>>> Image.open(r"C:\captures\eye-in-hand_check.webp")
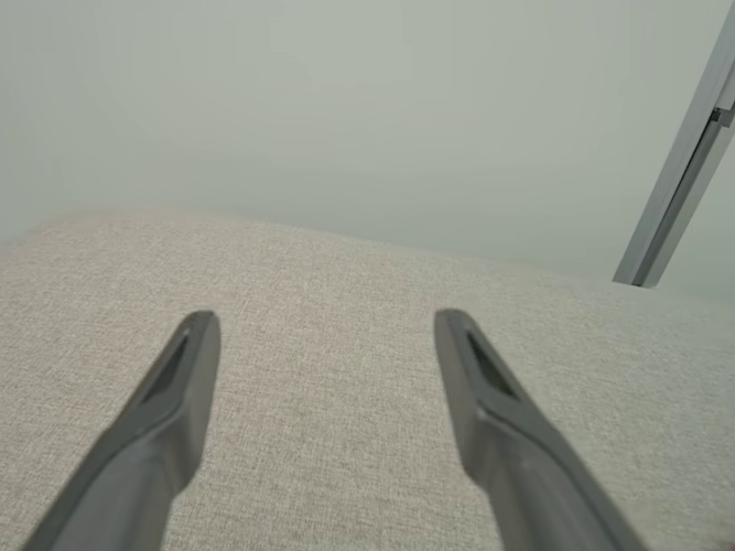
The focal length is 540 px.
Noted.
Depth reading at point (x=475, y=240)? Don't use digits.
Seventy-six centimetres.
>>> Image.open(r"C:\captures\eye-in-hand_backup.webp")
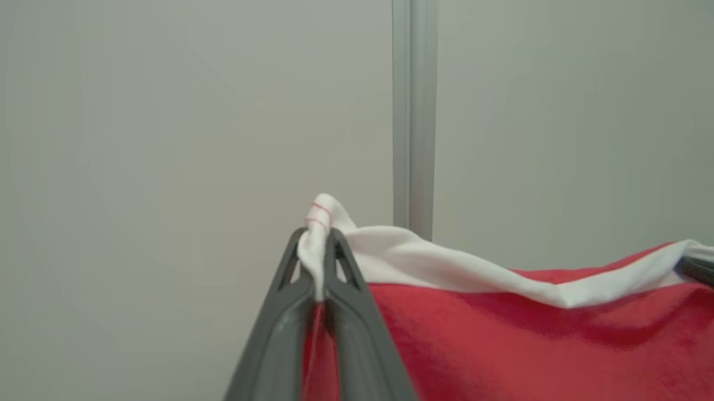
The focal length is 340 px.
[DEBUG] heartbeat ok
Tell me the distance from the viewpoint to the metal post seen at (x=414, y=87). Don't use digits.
Forty-three centimetres.
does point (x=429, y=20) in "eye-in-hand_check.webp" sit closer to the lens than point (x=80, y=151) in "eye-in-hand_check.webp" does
Yes.
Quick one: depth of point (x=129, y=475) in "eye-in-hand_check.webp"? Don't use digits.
Seven centimetres.
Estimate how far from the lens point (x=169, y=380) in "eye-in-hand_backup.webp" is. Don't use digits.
Thirty-one centimetres.
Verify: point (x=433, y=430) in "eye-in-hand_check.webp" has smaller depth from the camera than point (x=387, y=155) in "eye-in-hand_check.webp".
Yes.
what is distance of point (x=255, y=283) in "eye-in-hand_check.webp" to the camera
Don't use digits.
Thirty-seven centimetres.
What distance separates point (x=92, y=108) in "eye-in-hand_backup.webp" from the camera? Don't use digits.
Twenty-six centimetres.
